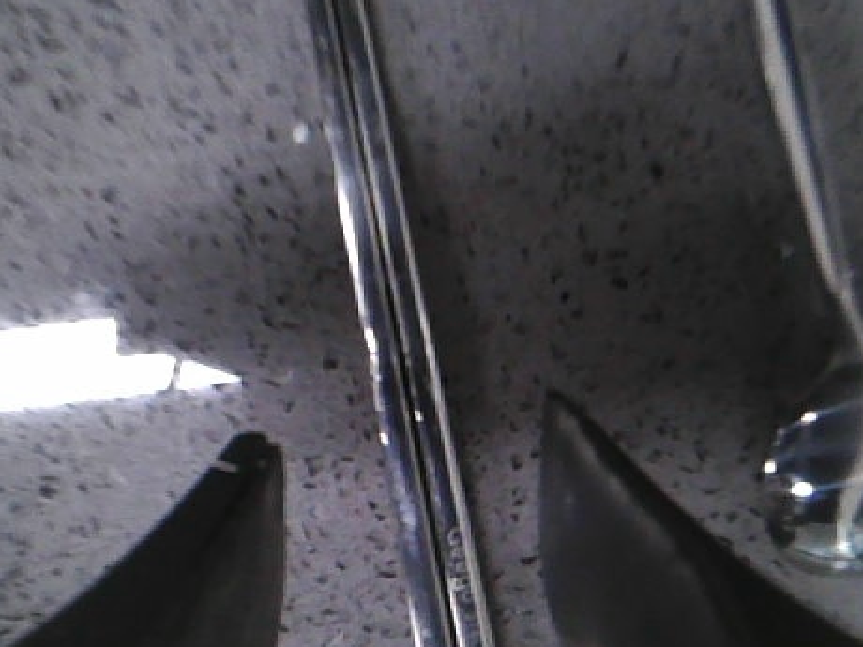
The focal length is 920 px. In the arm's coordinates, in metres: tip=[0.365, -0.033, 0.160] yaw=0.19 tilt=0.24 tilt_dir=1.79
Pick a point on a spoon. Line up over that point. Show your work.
Spoon: pixel (862, 471)
Going straight down, the gripper lands at: (421, 390)
Error right in the picture ≈ 0.079 m
Error up in the picture ≈ -0.017 m
Picture right, in the arm's axes = (cos(yaw), sin(yaw)) = (cos(0.19), sin(0.19)) = (0.982, 0.189)
Picture up, in the arm's axes = (-sin(yaw), cos(yaw)) = (-0.189, 0.982)
Move = error right × picture right + error up × picture up = 0.079 × (0.982, 0.189) + (-0.017) × (-0.189, 0.982) = (0.081, -0.002) m
New position = tip + move = (0.365, -0.033) + (0.081, -0.002) = (0.446, -0.035) m
Length of the move = √(0.081² + (-0.002)²) = 0.081 m
Already lined up (within 0.02 m)? 0.081 ≥ 0.02, so no
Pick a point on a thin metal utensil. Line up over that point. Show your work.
Thin metal utensil: pixel (449, 612)
Going straight down, the gripper lands at: (421, 390)
Error right in the picture ≈ 0.004 m
Error up in the picture ≈ -0.042 m
Picture right, in the arm's axes = (cos(yaw), sin(yaw)) = (cos(0.19), sin(0.19)) = (0.982, 0.189)
Picture up, in the arm's axes = (-sin(yaw), cos(yaw)) = (-0.189, 0.982)
Move = error right × picture right + error up × picture up = 0.004 × (0.982, 0.189) + (-0.042) × (-0.189, 0.982) = (0.012, -0.040) m
New position = tip + move = (0.365, -0.033) + (0.012, -0.040) = (0.377, -0.073) m
Length of the move = √(0.012² + (-0.040)²) = 0.042 m
Already lined up (within 0.02 m)? 0.042 ≥ 0.02, so no
